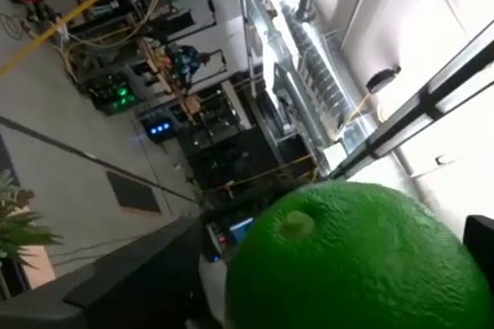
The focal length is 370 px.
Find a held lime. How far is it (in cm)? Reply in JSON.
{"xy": [360, 276], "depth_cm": 7.3}
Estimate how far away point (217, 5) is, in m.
4.940
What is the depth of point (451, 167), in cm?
356.4
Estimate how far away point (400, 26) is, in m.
3.341
